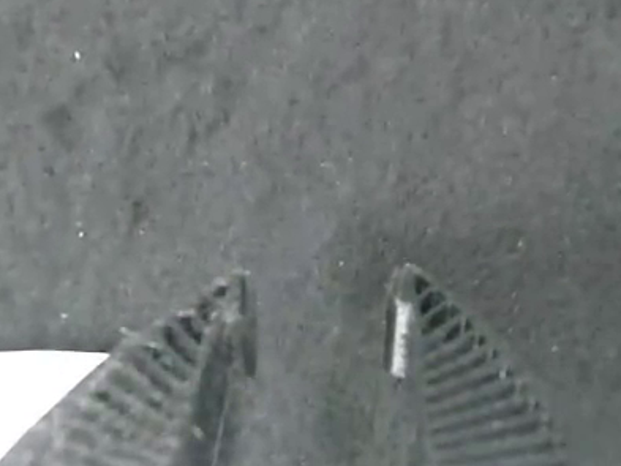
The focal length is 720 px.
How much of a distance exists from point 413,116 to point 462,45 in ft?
0.058

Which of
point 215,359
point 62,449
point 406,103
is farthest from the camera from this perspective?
point 406,103

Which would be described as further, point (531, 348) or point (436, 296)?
point (531, 348)

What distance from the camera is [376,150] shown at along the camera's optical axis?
0.149 metres

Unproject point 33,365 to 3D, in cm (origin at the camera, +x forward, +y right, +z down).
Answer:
(15.3, -5.8, 2.8)

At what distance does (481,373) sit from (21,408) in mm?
98

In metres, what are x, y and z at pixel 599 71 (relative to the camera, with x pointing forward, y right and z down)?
(0.146, 0.059, -0.033)

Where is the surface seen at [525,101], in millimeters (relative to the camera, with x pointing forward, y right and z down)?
(147, 44, -27)

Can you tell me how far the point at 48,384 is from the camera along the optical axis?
0.151m

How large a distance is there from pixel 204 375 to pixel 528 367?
0.077 meters

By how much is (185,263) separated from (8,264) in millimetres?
38

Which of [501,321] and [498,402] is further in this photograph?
[501,321]

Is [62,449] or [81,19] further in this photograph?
[81,19]

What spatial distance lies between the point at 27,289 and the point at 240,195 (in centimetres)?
5.1

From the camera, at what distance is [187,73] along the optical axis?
15.0 cm

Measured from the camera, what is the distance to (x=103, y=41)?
0.150 meters

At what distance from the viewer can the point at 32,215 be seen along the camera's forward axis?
15.4 cm

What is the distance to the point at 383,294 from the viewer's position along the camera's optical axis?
0.152 metres

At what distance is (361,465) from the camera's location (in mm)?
155

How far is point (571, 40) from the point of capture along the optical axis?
14.6cm

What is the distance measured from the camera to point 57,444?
0.089m

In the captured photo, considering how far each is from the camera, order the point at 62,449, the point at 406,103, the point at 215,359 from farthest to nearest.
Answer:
the point at 406,103
the point at 215,359
the point at 62,449
